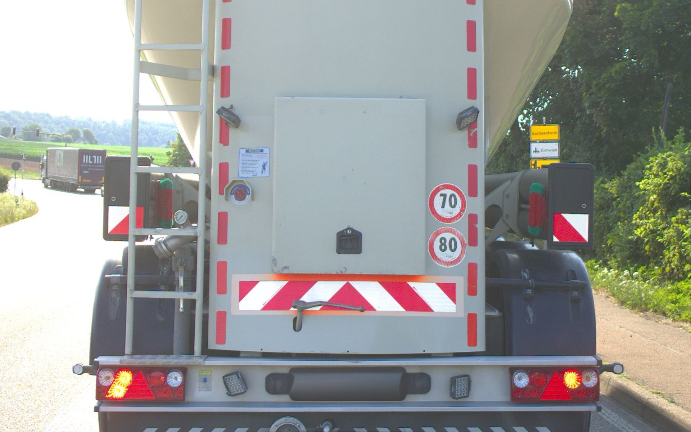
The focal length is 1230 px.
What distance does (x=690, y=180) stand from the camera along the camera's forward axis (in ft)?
59.2

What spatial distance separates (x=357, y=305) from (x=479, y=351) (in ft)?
2.05

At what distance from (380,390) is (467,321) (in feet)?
1.79

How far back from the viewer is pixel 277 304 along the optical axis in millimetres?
5887

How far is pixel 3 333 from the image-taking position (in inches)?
515

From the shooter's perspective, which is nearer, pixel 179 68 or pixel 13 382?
pixel 179 68

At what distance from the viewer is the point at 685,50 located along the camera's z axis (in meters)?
27.0

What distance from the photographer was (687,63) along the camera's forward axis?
91.0 ft

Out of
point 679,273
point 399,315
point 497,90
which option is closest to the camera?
point 399,315

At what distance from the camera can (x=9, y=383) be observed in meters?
9.78

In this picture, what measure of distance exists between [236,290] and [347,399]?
0.75m

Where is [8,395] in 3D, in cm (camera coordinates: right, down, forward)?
(-248, 135, 913)

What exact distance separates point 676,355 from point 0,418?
20.0 feet

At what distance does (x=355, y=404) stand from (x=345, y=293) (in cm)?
53

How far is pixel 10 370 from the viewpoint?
34.2 ft

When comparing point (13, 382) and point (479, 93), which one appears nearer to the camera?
point (479, 93)

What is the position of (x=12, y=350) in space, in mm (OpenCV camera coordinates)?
(-3158, 1313, 11788)

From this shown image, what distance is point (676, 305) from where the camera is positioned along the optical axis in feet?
49.0

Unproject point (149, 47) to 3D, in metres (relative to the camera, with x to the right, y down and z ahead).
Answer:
(-1.05, -0.88, 6.68)

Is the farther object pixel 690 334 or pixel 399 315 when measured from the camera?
pixel 690 334

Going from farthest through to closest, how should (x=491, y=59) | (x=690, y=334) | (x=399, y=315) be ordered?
(x=690, y=334) > (x=491, y=59) > (x=399, y=315)

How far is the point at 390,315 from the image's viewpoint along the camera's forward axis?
5.85m

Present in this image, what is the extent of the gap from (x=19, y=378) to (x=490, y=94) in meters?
5.41
